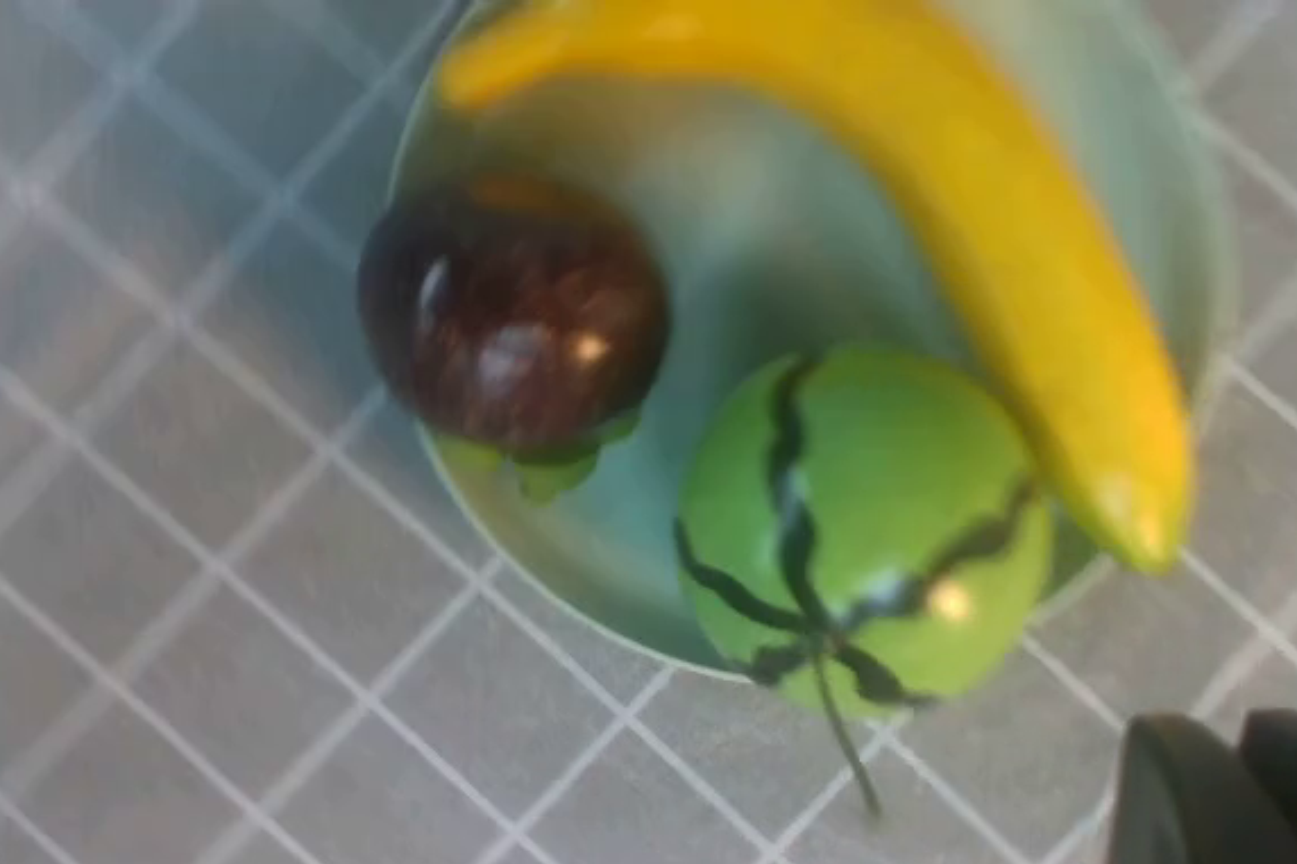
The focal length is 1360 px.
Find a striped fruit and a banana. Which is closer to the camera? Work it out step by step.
Striped fruit: pixel (862, 529), depth ≈ 23.1 cm
Banana: pixel (987, 205), depth ≈ 25.7 cm
Depths: 23.1 < 25.7
Answer: striped fruit
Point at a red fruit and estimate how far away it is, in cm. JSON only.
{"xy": [513, 314], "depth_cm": 24.3}
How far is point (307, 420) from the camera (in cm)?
28.1
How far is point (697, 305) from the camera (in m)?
0.286
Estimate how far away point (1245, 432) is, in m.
0.297
